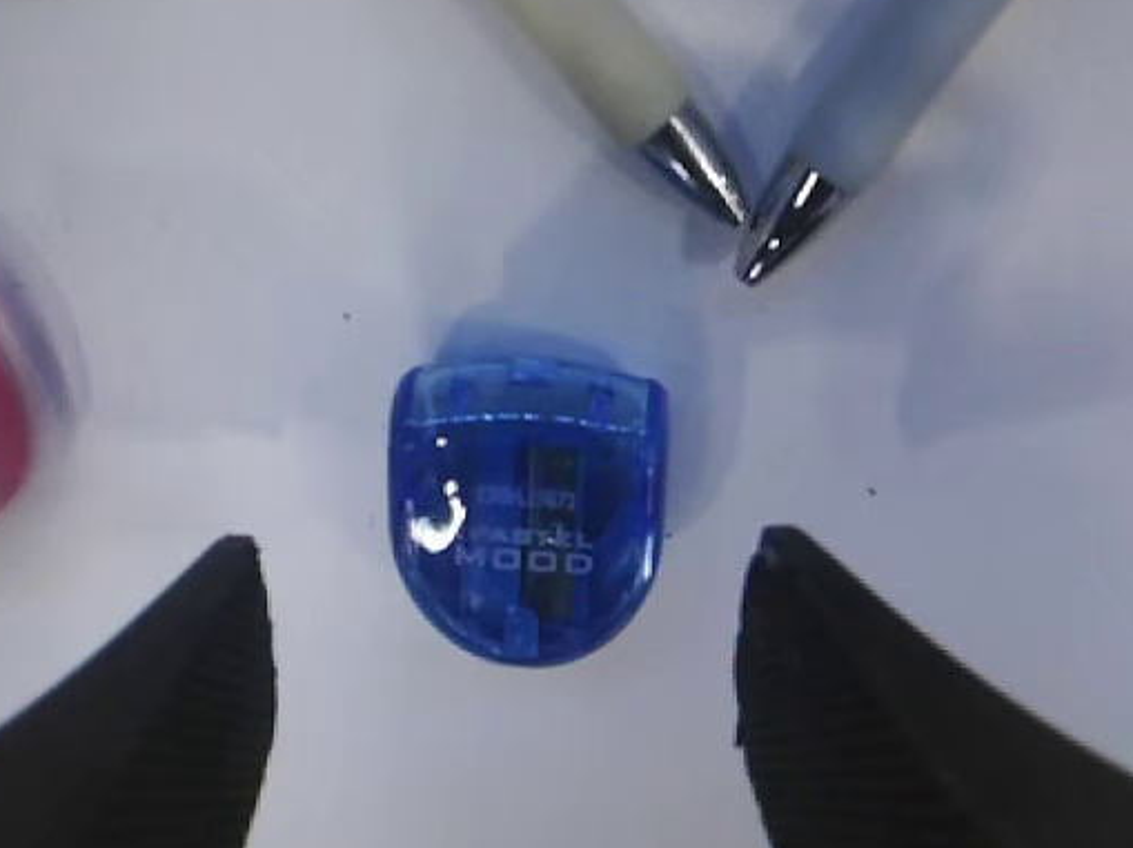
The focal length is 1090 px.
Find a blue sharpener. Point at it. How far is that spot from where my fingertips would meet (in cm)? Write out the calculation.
Where the fingertips would meet: at (496, 562), depth ≈ 12.1 cm
Blue sharpener: at (528, 508), depth ≈ 13.9 cm
Forward = object depth − fingertip depth = 13.9 − 12.1 = 1.8 cm
Right of the fingertips ≈ 0.4 cm
Down from the fingertips ≈ -0.3 cm
Distance = √(forward² + right² + down²) = √(1.8² + 0.4² + (-0.3)²) = 1.9 cm
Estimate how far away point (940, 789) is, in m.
0.07
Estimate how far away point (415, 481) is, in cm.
14.2
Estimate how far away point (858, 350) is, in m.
0.15
